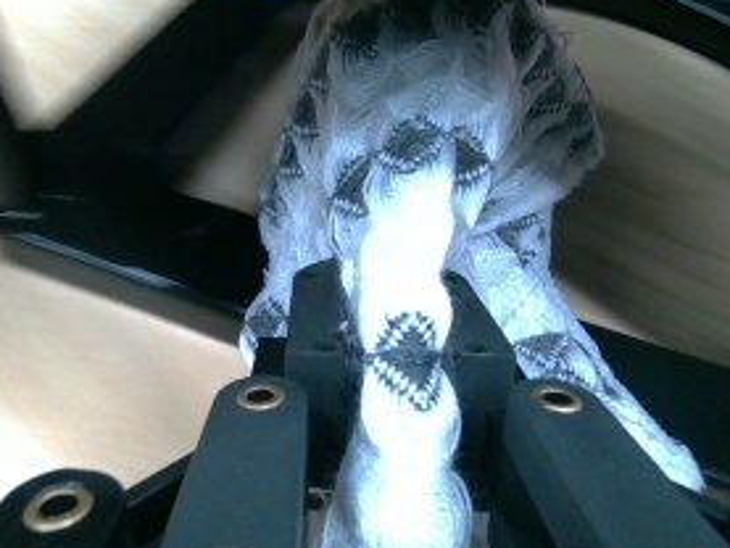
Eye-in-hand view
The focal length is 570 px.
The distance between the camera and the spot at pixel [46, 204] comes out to 0.142 m.
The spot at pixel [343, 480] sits 0.074 m from the camera.
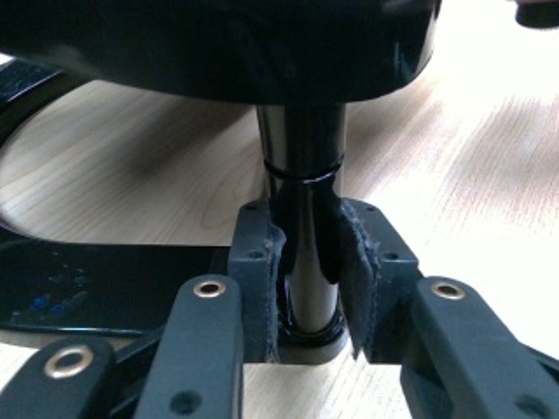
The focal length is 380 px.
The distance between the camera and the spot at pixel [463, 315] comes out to 0.064 m.
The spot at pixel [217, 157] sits 0.202 m from the camera.
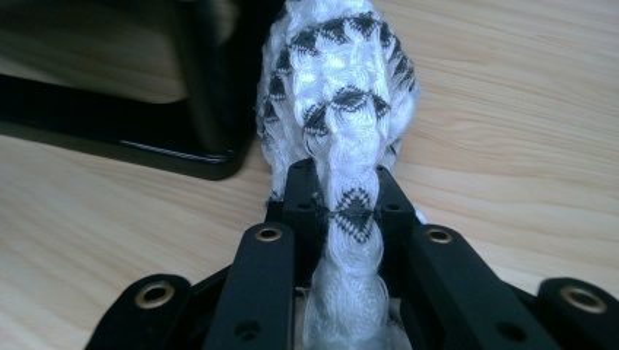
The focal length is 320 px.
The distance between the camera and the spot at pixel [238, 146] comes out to 0.143 m.
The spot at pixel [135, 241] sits 0.123 m from the camera.
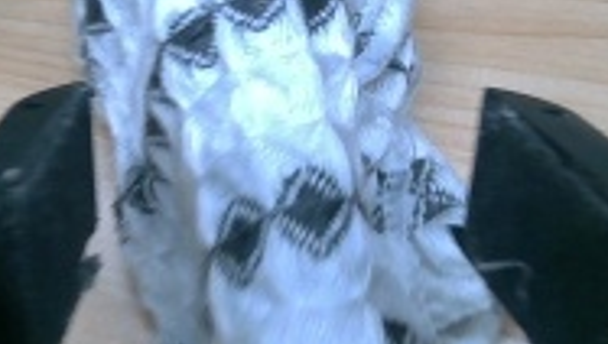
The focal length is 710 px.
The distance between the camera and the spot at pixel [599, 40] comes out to 0.183 m.
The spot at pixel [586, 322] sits 0.080 m from the camera.
